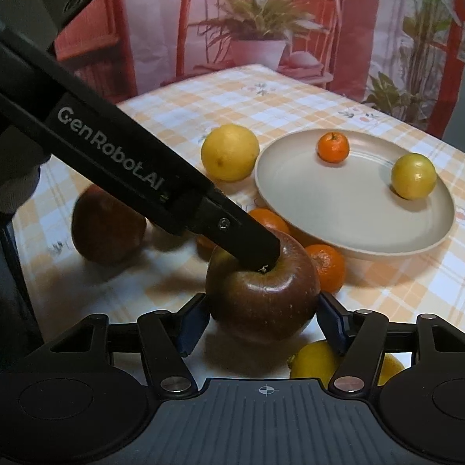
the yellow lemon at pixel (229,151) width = 0.05 m.
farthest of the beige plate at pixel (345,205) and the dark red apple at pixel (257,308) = The beige plate.
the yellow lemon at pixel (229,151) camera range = 0.26 m.
